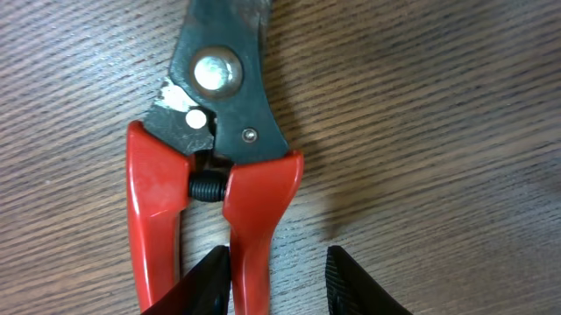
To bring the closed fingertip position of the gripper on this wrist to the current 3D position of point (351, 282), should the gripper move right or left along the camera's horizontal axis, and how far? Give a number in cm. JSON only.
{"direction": "right", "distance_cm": 1.8}

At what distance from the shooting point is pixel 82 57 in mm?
84

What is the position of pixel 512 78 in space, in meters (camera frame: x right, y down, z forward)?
(0.070, -0.024, 0.085)

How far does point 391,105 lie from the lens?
8.8cm

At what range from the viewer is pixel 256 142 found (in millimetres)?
76

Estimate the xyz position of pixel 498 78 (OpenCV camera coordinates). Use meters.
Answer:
(0.066, -0.024, 0.085)

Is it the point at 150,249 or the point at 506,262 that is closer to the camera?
the point at 150,249

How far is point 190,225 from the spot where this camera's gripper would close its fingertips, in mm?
34

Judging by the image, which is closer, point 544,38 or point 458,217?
point 544,38

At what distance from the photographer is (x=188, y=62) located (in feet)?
0.228

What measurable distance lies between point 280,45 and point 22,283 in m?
0.138

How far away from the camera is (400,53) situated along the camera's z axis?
83mm

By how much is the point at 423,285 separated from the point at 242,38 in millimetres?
113

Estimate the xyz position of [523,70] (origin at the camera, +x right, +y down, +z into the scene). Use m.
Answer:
(0.073, -0.026, 0.084)

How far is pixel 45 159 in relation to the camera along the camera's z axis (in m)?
0.096

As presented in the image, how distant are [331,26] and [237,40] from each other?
30 mm

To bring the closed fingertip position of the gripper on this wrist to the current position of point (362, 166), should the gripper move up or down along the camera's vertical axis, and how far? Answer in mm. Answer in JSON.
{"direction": "up", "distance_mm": 31}

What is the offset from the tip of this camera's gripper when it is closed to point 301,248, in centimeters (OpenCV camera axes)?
(0.9, 0.0, 1.2)

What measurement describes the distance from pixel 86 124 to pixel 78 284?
6.9 centimetres

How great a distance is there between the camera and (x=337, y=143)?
0.306 feet

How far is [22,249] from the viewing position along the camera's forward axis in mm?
109

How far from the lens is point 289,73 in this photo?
0.279ft

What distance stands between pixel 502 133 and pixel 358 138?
0.047 meters

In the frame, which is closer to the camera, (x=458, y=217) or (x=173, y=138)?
(x=173, y=138)

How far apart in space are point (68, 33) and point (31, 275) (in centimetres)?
9.7
